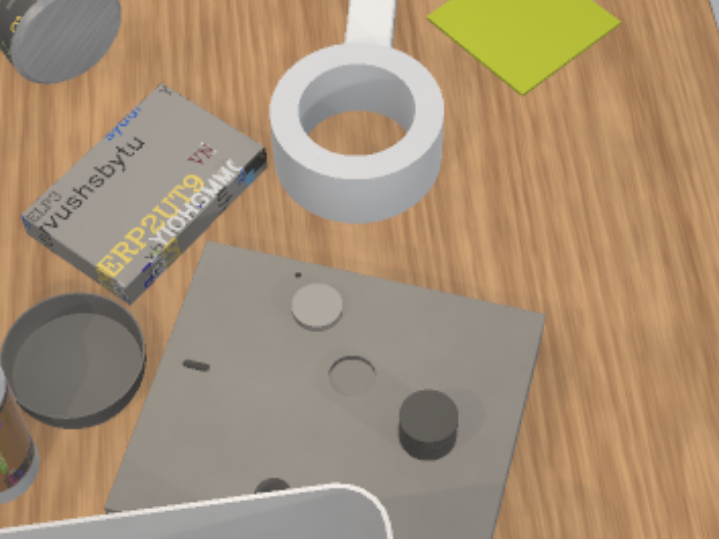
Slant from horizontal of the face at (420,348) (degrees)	0°
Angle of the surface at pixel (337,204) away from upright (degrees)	0°
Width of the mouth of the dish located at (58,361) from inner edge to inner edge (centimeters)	9 cm
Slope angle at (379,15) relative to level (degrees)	1°
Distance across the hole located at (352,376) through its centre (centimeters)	3 cm
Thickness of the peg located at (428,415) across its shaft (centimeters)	3 cm
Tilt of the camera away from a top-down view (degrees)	33°
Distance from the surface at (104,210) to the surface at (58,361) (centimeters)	11 cm
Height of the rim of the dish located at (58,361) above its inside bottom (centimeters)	2 cm
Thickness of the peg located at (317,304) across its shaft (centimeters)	3 cm
